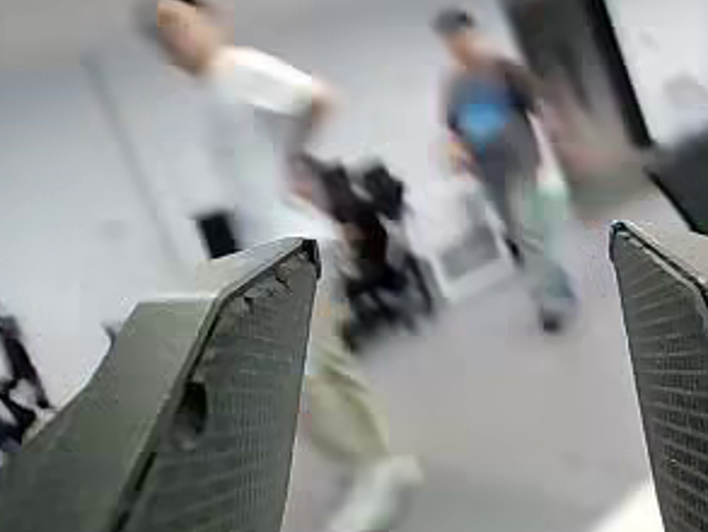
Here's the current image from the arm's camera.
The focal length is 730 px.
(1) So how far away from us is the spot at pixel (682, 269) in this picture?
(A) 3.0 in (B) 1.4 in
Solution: A
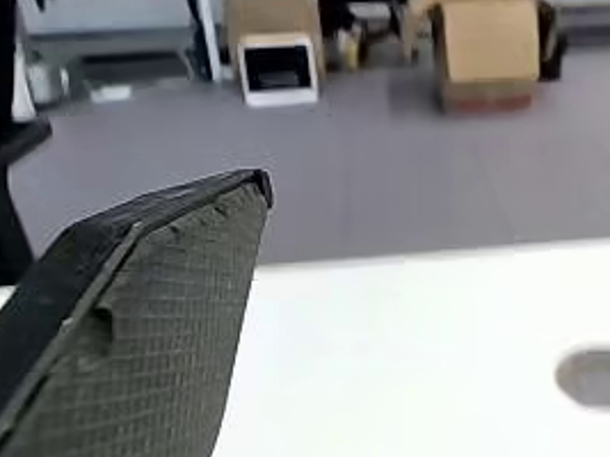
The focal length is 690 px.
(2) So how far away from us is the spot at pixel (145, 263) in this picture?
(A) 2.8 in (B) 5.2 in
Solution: A
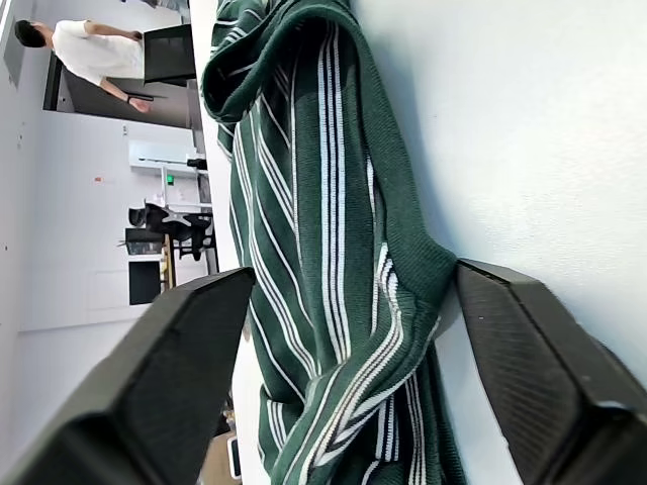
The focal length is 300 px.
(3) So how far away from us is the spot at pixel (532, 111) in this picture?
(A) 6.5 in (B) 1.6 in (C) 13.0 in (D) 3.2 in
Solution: D
